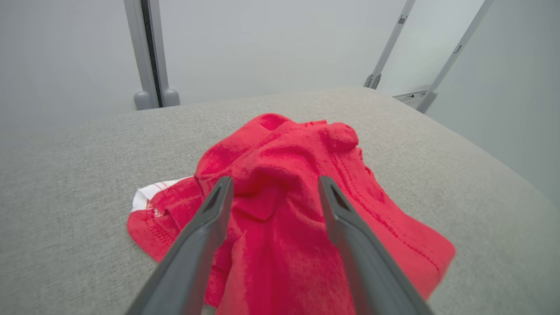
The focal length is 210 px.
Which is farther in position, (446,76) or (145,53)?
(446,76)

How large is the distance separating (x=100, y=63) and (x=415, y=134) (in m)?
0.688

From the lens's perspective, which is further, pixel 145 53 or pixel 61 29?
pixel 145 53

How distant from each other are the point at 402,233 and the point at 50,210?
25.0 cm

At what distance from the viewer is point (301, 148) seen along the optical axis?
0.121 m

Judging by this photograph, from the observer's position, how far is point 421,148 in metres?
0.352

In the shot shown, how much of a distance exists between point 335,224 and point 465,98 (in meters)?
1.030

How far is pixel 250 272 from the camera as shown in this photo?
0.365 ft

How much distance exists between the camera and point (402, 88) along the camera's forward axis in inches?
54.08

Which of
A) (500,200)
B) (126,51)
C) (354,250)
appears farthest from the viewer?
(126,51)

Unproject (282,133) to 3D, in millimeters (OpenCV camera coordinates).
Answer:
(1, -21, 136)

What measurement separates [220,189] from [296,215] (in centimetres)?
4.1

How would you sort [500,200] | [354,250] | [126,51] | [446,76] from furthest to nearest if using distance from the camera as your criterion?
1. [446,76]
2. [126,51]
3. [500,200]
4. [354,250]

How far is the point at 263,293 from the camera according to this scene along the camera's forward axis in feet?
0.357

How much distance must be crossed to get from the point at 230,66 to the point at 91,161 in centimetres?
54.9

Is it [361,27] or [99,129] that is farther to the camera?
[361,27]

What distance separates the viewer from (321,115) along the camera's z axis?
1.180ft

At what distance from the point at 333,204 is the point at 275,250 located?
0.048m

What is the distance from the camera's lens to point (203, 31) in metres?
0.549

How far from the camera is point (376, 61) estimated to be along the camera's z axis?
1043 millimetres

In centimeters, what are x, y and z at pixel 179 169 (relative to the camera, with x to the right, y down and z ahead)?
(-10.0, 0.3, 21.2)

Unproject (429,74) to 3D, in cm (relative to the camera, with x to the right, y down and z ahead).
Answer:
(97.0, -60.4, 136.1)

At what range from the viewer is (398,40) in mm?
1010
